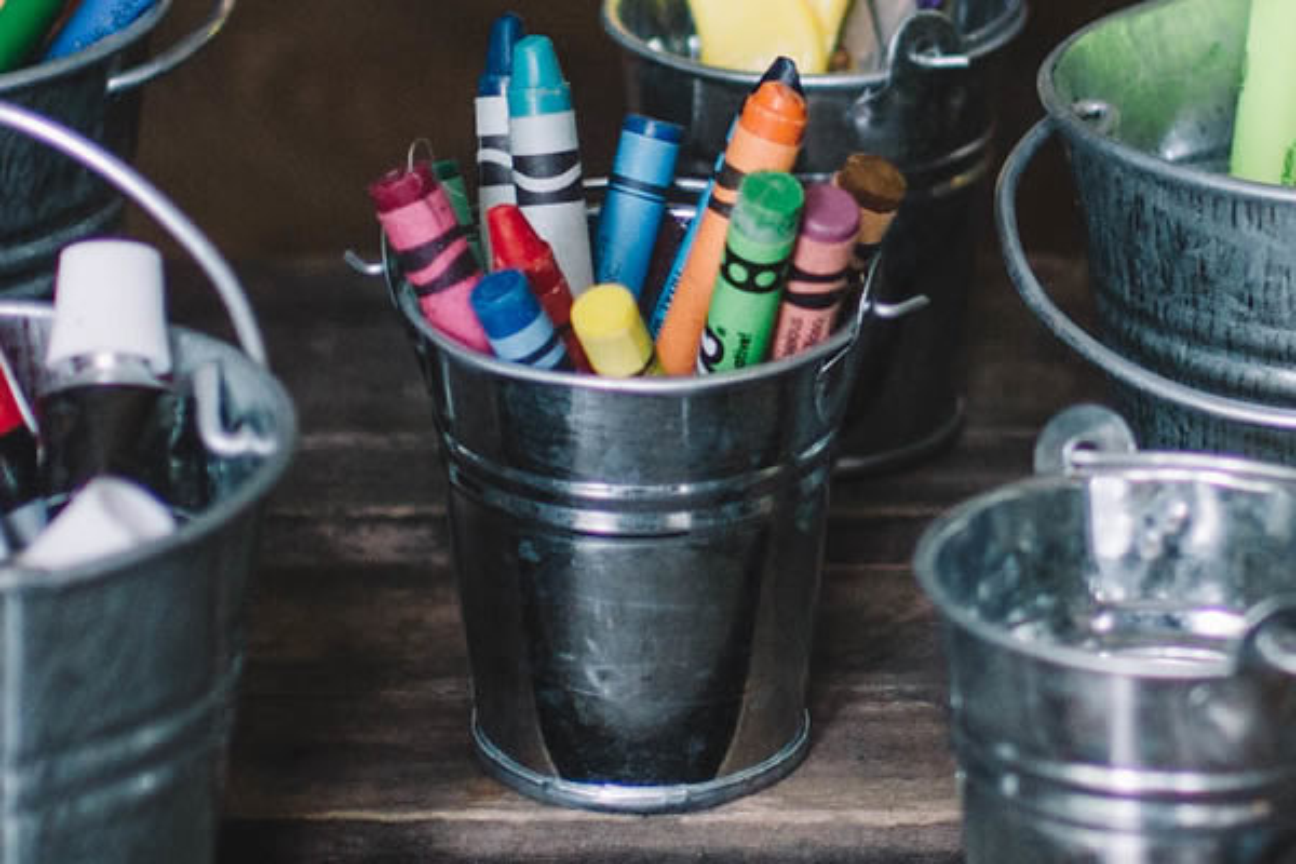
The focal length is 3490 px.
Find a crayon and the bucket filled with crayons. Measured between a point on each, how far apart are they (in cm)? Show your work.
Crayon: at (741, 158), depth ≈ 47.0 cm
Bucket filled with crayons: at (629, 450), depth ≈ 46.6 cm
Gap across the image ≈ 4.2 cm
Depth gap = 47.0 − 46.6 = 0.4 cm
Distance = √(gap across the image² + depth gap²) = √(4.2² + 0.4²) = 4.2 cm
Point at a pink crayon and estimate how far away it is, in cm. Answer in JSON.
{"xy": [430, 251], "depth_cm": 46.7}
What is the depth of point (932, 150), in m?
0.560
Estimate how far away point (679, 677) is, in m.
0.484
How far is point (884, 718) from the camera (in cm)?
50.9
